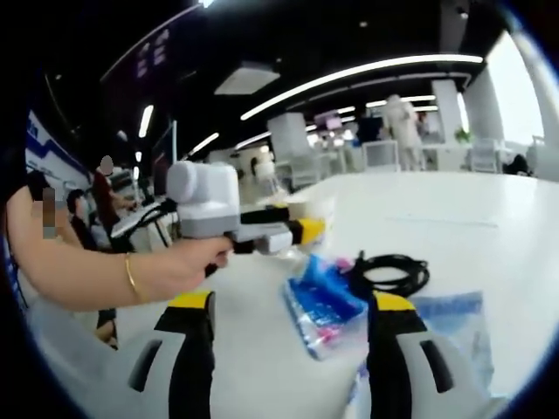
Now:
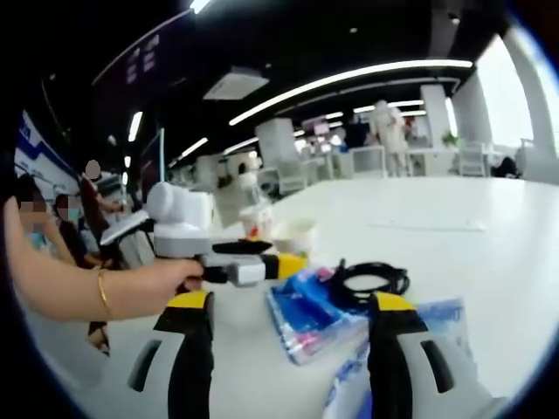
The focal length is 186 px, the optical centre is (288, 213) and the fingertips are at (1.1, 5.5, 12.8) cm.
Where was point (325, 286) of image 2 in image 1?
[345, 278]
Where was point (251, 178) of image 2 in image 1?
[269, 167]
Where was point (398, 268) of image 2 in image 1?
[418, 260]
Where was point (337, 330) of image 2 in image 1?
[360, 323]
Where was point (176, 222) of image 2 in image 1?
[201, 201]
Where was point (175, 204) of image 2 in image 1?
[199, 182]
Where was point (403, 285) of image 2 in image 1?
[424, 278]
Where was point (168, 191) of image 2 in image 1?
[190, 168]
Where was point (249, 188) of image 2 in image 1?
[266, 178]
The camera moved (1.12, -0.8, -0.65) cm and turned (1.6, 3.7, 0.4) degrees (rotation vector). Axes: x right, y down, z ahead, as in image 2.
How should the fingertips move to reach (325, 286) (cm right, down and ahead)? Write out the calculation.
Same point in image 1: (345, 278)
Lens distortion: small
With the camera's turn undone = (345, 278) rotated by (-1.6, -3.7, -0.4) degrees = (333, 282)
Disparity in x = 333 − 325 = 8 px, too small to triangulate
Estimated depth ≈ 24.3 cm
Right of the camera ≈ 5.2 cm
Down from the camera ≈ 10.3 cm
From the fingertips = (right, down, depth) − fingertips = (5.2, 10.3, 24.3) − (1.1, 5.5, 12.8) = (4.1, 4.8, 11.5) cm
Is that point where the fingertips would close? no
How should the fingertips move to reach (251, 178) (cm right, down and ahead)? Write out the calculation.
Same point in image 1: (269, 167)
Lens distortion: small
With the camera's turn undone = (269, 167) rotated by (-1.6, -3.7, -0.4) degrees = (257, 172)
Disparity in x = 257 − 251 = 6 px, too small to triangulate
Estimated depth ≈ 31.0 cm
Right of the camera ≈ -6.3 cm
Down from the camera ≈ -6.0 cm
From the fingertips = (right, down, depth) − fingertips = (-6.3, -6.0, 31.0) − (1.1, 5.5, 12.8) = (-7.4, -11.5, 18.2) cm
Is that point where the fingertips would close? no
